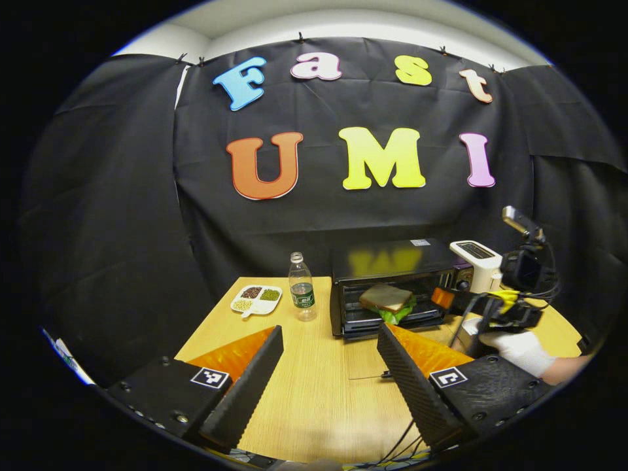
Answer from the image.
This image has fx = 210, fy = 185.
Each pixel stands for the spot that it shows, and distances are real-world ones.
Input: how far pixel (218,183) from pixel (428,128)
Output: roughly 90.4 centimeters
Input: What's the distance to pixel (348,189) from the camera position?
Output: roughly 76.1 centimeters
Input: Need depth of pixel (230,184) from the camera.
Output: roughly 76.5 centimeters
